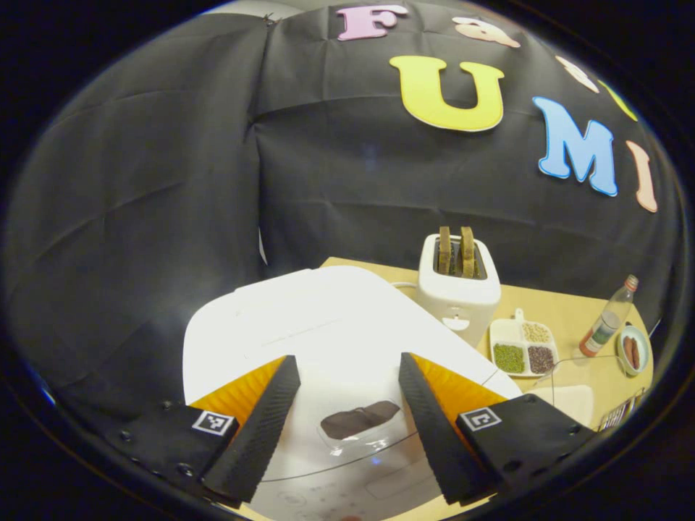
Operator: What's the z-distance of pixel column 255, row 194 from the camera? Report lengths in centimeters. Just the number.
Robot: 75.3
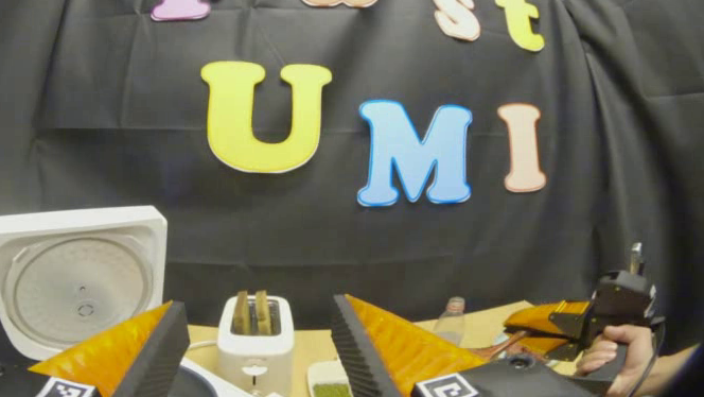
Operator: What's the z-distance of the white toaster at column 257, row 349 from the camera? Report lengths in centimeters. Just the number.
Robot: 51.0
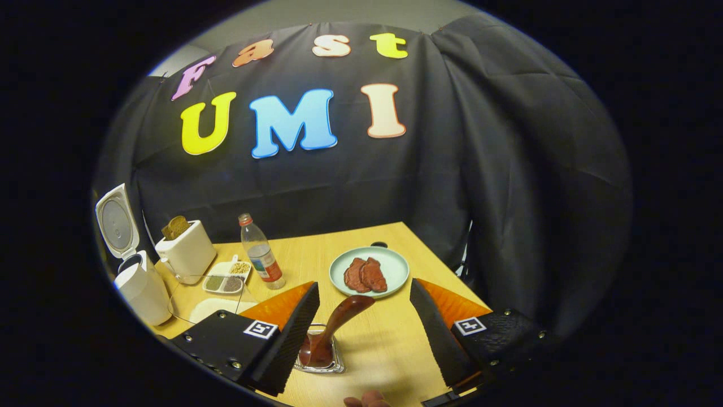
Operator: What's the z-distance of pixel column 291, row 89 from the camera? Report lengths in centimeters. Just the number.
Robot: 57.3
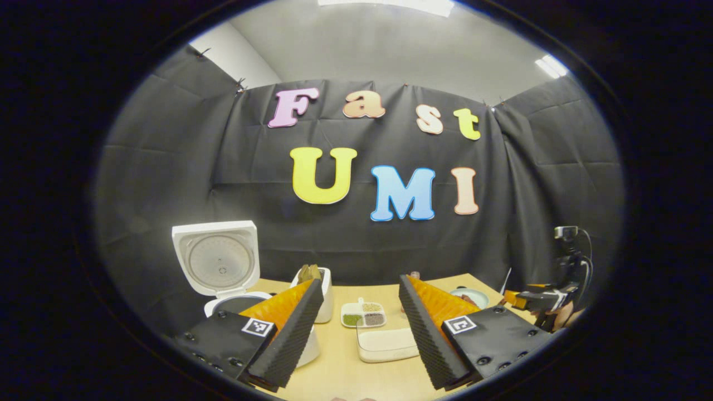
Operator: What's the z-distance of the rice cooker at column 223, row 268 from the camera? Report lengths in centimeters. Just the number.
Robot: 38.5
